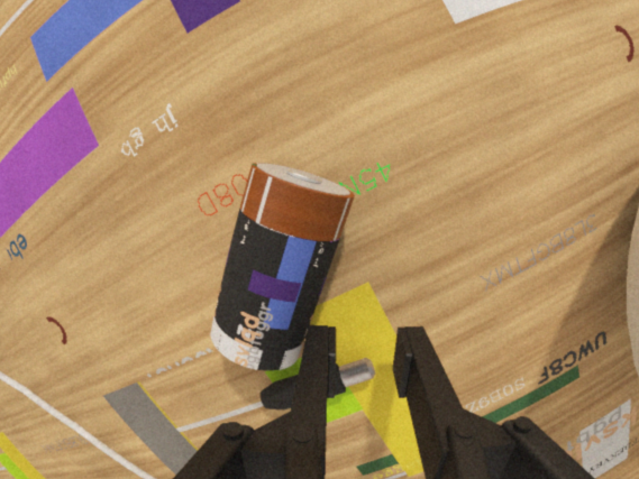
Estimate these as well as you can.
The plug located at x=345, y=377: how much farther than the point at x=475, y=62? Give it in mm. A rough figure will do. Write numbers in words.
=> twenty-six millimetres
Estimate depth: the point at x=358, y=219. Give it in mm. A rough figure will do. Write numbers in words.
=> one hundred thirty-five millimetres
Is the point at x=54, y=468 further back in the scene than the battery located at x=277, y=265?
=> yes
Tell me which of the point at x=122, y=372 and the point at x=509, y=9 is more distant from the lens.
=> the point at x=122, y=372
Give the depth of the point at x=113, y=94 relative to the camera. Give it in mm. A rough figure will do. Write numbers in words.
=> one hundred twenty-four millimetres
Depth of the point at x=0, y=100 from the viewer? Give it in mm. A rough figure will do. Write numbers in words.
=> one hundred twenty-four millimetres
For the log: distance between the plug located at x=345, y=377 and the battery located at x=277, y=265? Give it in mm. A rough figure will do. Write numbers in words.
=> sixty-three millimetres
